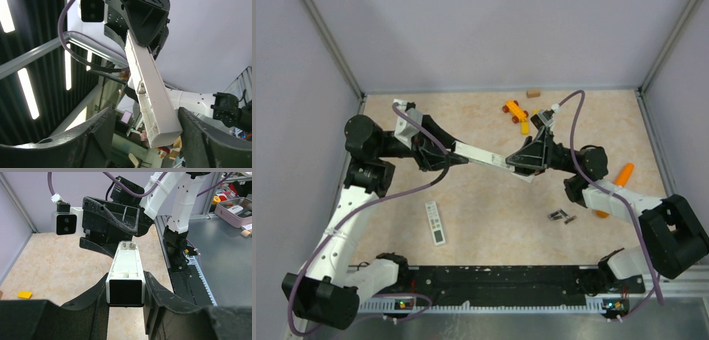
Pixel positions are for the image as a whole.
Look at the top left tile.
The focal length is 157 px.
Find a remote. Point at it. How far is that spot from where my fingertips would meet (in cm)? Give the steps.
Where the fingertips would meet: pixel (145, 109), depth ≈ 14.9 cm
Remote: pixel (152, 94), depth ≈ 14.4 cm
Ahead = object depth - fingertip depth = 14.4 - 14.9 = -0.5 cm
Right of the fingertips ≈ 0.6 cm
Down from the fingertips ≈ -1.5 cm
Straight-line distance = √(ahead² + right² + down²) = √((-0.5)² + 0.6² + (-1.5)²) = 1.7 cm
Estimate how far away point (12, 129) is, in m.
2.526
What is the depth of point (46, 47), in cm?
78.5
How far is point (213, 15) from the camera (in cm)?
61.9
